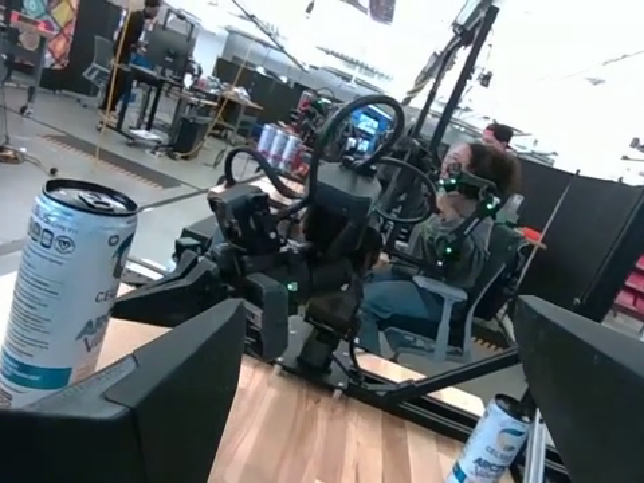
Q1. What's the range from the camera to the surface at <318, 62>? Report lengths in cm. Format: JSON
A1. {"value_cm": 512.7}

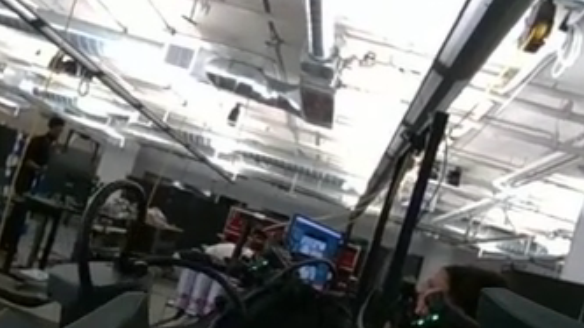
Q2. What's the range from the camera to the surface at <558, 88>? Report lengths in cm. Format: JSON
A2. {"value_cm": 416.7}

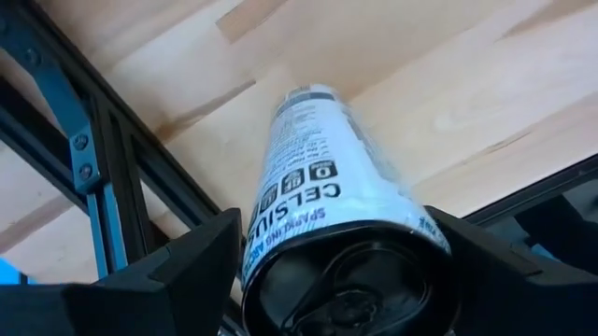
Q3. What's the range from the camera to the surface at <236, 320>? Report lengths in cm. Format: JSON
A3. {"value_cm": 28.3}

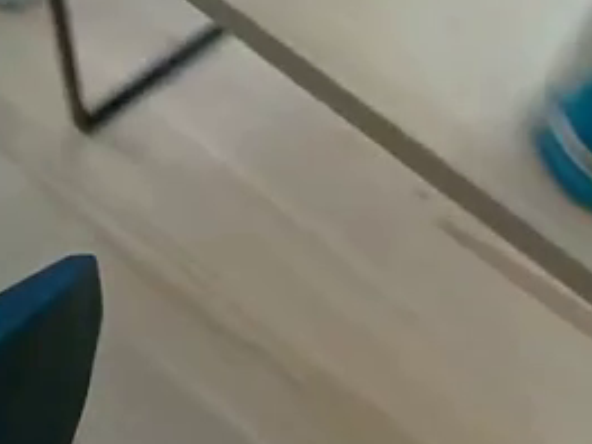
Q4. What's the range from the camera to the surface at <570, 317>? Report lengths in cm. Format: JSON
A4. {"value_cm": 34.1}

